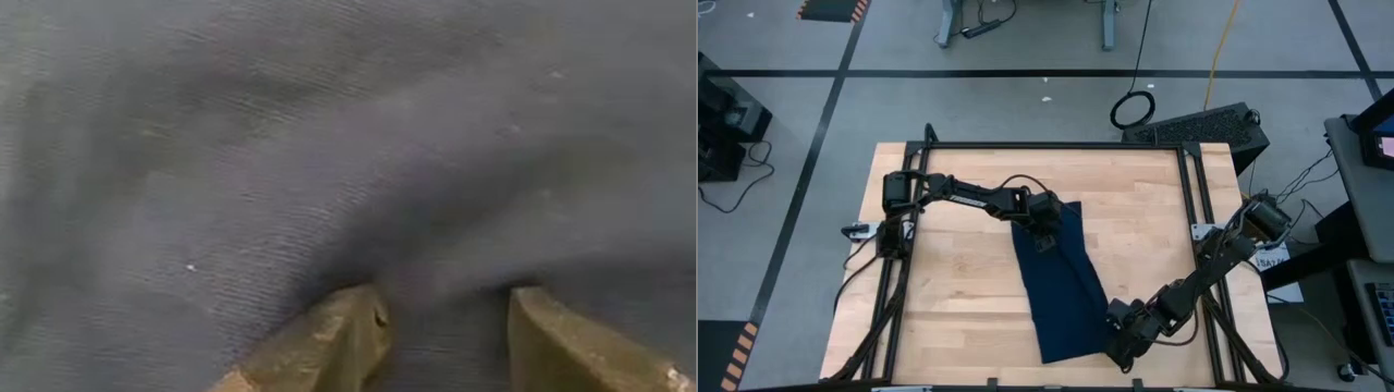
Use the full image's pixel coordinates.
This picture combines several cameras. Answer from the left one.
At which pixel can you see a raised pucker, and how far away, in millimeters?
[443,302], 120 millimeters

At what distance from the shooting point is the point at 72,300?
0.400 feet

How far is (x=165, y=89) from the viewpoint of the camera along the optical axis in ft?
0.399

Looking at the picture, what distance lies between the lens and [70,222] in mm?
124

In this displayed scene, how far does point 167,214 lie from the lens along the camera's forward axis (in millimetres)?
121

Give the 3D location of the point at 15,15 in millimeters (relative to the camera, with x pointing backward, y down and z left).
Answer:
(-125, -34, 63)

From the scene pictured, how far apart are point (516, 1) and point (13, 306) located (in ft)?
0.361

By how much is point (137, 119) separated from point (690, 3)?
0.106 meters

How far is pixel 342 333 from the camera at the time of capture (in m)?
0.088

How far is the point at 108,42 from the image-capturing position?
121 mm

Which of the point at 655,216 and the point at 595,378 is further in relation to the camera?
the point at 655,216

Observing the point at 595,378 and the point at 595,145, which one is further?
the point at 595,145

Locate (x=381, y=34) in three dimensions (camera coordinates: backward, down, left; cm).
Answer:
(-12.0, -3.0, -0.6)

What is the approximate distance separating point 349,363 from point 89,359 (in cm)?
5.6

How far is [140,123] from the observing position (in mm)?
123

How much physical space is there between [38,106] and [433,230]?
3.04 inches

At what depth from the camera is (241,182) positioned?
0.396 ft
